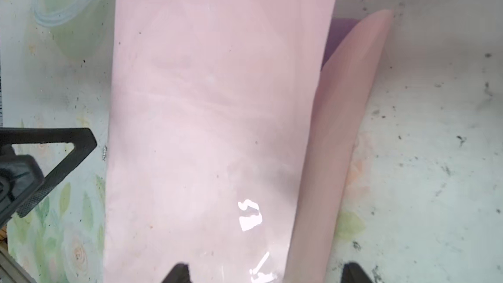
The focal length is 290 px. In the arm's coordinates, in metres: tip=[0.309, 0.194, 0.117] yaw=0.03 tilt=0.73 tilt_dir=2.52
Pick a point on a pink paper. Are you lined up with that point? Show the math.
Pink paper: at (219, 37)
Where the gripper would land if it went straight down: (360, 192)
Offset right in the picture ≈ -0.036 m
Offset up in the picture ≈ 0.080 m
Picture right, in the arm's axes = (cos(yaw), sin(yaw)) = (cos(0.03), sin(0.03)) = (1.000, 0.030)
Picture up, in the arm's axes = (-sin(yaw), cos(yaw)) = (-0.030, 1.000)
Move = offset right × picture right + offset up × picture up = -0.036 × (1.000, 0.030) + 0.080 × (-0.030, 1.000) = (-0.038, 0.079) m
Target = tip + move = (0.309, 0.194) + (-0.038, 0.079) = (0.271, 0.273) m
Length of the move = √((-0.038)² + 0.079²) = 0.088 m
Lined up (within 0.02 m)? 0.088 ≥ 0.02, so no
